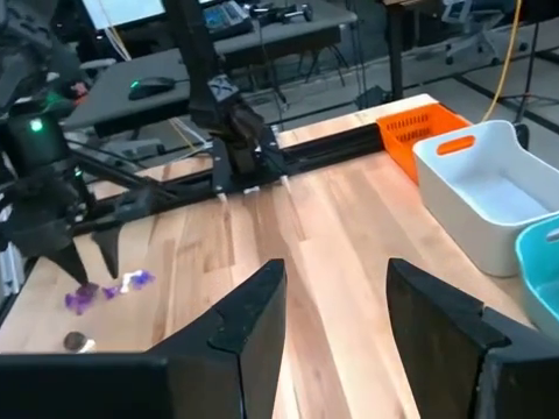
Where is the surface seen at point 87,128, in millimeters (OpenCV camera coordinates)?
(-479, -204, 977)

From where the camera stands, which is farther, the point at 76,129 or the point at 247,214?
the point at 76,129

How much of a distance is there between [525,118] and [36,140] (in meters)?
2.619

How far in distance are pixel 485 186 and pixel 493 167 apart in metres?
0.032

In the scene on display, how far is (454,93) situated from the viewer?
2.741 m

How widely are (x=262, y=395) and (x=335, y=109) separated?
9.893 ft

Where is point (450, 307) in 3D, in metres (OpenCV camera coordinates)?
(0.033, 0.019, 0.071)

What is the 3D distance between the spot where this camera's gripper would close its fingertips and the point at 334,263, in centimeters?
36.1

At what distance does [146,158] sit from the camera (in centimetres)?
302.4

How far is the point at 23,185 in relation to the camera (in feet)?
1.275

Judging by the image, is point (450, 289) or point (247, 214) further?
point (247, 214)

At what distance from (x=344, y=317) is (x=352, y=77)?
11.161 feet

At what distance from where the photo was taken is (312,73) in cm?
354.1

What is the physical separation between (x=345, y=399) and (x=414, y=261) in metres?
0.181

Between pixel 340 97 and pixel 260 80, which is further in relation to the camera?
pixel 260 80

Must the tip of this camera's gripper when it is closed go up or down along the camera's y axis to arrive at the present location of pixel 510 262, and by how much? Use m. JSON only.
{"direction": "down", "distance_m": 0.035}

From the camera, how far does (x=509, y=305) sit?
0.357 metres

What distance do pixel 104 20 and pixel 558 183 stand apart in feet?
10.200

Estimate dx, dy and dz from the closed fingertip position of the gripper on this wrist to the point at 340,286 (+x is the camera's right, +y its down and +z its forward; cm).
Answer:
(5.3, 7.1, 32.1)

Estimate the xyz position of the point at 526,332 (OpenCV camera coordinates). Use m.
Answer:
(0.043, 0.021, 0.061)

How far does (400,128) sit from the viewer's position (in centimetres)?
63.5

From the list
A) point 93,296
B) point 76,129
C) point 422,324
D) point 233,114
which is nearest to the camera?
point 422,324

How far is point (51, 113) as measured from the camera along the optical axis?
0.403 m

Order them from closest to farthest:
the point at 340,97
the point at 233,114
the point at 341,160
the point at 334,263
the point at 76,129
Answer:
the point at 334,263
the point at 233,114
the point at 341,160
the point at 76,129
the point at 340,97

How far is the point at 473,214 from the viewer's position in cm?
36.7

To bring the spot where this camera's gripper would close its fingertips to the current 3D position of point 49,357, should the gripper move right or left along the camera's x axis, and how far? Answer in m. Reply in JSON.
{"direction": "left", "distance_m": 0.040}

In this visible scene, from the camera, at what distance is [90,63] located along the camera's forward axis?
282.6 cm
